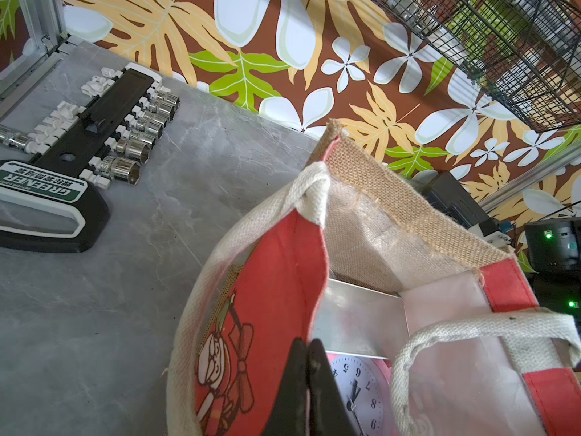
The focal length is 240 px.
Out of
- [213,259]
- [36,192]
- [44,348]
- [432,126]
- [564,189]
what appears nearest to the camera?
[213,259]

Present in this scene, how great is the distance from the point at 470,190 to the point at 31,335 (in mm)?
1038

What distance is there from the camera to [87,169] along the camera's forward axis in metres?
0.308

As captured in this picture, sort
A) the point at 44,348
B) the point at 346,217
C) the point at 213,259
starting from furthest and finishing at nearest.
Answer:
1. the point at 44,348
2. the point at 346,217
3. the point at 213,259

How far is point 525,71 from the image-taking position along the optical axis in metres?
0.463

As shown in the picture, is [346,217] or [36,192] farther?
[36,192]

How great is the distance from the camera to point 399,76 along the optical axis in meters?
0.505

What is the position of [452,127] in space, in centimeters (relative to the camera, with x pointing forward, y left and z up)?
(60.4, -42.2, 21.9)

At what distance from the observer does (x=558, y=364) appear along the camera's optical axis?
0.158 metres

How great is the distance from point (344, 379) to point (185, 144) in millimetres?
381

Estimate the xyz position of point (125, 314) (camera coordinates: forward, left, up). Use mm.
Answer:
(264, 169, -93)

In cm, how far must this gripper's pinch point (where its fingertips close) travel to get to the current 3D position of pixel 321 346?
1.2

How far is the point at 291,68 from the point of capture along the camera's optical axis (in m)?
0.495

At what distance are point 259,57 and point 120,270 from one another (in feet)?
1.377

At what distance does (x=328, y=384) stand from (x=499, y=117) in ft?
2.567

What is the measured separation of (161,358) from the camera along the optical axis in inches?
10.13

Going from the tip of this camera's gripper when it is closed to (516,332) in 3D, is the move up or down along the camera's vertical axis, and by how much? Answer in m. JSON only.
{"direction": "down", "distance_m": 0.026}

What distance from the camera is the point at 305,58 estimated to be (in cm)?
48.0

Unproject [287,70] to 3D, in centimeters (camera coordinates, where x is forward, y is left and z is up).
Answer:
(49.8, 0.4, 28.3)

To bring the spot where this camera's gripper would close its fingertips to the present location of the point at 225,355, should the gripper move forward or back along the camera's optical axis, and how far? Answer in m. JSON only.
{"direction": "forward", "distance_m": 0.045}

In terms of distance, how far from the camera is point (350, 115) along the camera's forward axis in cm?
57.9

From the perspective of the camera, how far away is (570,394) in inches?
6.03

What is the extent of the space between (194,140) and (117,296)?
0.251 metres

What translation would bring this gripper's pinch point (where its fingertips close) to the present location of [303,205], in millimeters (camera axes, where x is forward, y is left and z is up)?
(25, 0, 55)

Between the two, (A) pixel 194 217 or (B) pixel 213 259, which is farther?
(A) pixel 194 217

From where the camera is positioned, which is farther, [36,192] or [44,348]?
[36,192]

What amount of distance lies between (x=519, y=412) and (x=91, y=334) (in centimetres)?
36.5
